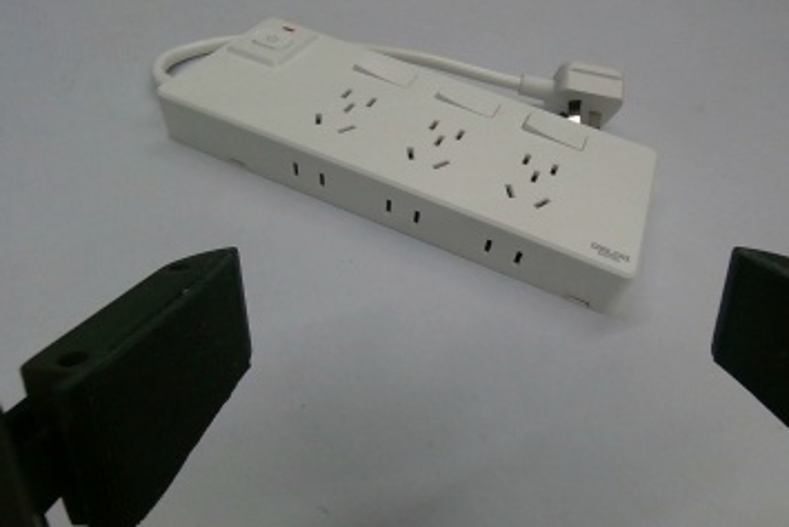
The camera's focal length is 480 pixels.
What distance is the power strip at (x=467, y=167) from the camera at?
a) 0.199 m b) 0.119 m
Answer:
a
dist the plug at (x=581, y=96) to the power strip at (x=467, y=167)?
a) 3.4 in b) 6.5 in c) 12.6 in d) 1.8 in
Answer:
a
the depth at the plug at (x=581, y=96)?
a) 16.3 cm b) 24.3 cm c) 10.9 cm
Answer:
b
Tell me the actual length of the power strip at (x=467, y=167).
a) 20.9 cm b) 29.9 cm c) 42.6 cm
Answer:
a
